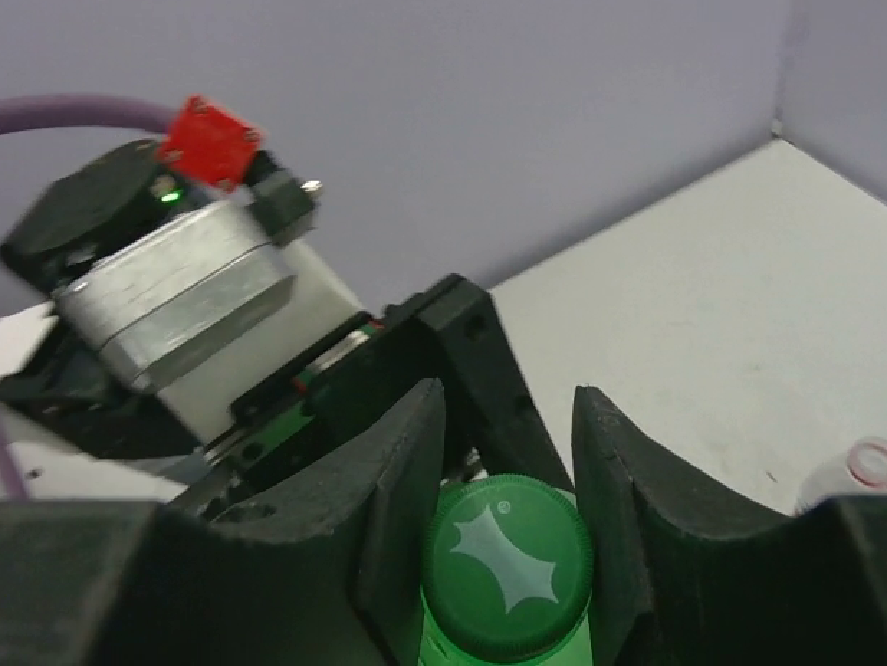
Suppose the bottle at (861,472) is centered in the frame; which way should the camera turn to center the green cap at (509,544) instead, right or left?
Left
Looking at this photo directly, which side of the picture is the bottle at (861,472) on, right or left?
Right
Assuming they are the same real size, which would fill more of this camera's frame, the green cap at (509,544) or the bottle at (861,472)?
The green cap
